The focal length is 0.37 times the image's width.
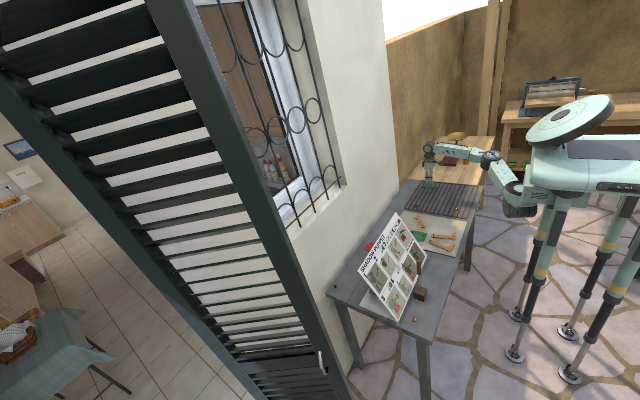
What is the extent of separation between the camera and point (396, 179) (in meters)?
1.913

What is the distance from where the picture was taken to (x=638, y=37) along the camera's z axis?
221.5cm

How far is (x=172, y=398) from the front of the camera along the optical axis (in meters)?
1.865

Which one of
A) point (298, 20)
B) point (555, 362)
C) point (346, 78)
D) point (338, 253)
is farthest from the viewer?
point (555, 362)

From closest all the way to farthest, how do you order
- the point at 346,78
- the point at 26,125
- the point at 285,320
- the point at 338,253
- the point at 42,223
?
the point at 26,125, the point at 285,320, the point at 346,78, the point at 338,253, the point at 42,223

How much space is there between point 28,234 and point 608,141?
719.5cm

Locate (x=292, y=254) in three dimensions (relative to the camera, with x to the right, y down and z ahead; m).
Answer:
(-0.061, 0.122, 0.565)

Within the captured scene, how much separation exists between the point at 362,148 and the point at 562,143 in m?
0.828

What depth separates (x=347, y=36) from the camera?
3.870 ft

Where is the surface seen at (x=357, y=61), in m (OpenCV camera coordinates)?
(0.189, -0.698, 1.274)

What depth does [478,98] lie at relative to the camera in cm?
313.2

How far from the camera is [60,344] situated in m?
1.633

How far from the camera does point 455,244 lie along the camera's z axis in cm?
136.0

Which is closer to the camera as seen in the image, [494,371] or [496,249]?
[494,371]

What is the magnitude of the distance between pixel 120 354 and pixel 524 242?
377.6 centimetres

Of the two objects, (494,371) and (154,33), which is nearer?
(154,33)

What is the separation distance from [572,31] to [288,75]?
3.029 meters

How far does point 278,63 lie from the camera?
1138mm

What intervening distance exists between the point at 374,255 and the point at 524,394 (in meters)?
1.268

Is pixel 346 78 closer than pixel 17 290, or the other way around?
pixel 346 78

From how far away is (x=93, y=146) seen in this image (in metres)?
0.436

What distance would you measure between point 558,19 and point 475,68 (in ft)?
2.433

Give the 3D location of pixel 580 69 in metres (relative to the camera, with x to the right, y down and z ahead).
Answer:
(2.590, -1.298, 2.514)
